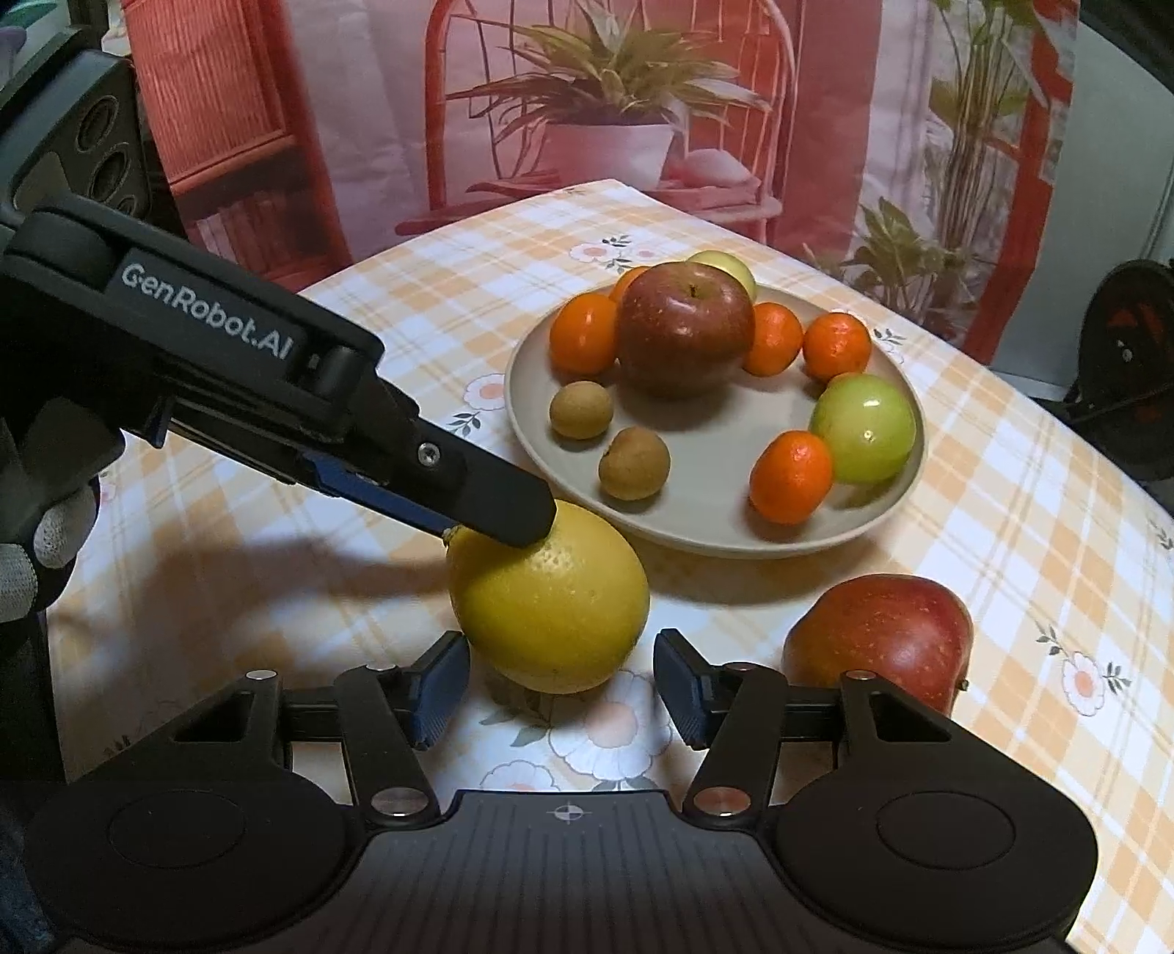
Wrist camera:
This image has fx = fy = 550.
### If I want a cropped picture showing the green fruit @ column 866, row 422 without the red apple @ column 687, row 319, should I cut from the right or left side?
left

### The arm sets a ruler down so it separates the green fruit @ column 866, row 422 from the lemon. Which side of the ruler is the green fruit @ column 866, row 422 on in the image, left or right?
right

### If this picture were rotated 90 degrees clockwise, which of the red apple or the lemon would be further left?
the lemon

### Which would a tape measure from the camera show a smaller reading for, the lemon or the red apple?
the lemon

